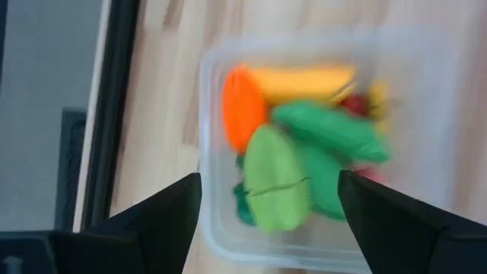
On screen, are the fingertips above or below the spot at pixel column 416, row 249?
above
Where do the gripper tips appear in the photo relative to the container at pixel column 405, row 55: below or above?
below
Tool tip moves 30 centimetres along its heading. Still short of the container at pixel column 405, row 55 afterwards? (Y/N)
N
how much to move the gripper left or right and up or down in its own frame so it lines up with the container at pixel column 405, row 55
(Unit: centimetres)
right by 13, then up by 5
